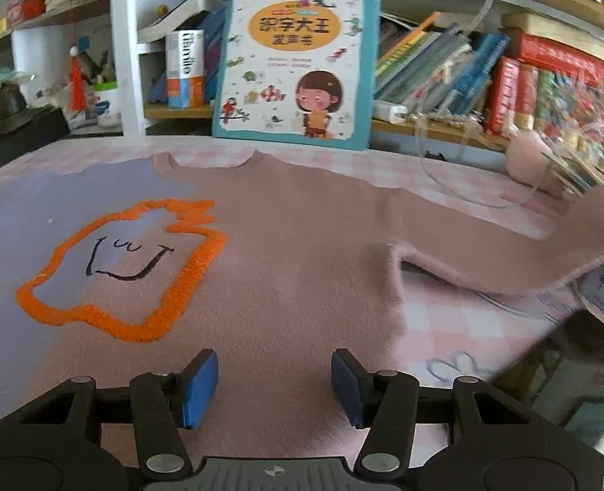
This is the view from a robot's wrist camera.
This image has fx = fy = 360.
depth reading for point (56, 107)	0.632 meters
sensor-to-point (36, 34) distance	0.641 meters
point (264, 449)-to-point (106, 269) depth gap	0.110 meters
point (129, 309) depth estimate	0.192 meters
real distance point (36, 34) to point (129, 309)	0.946 meters
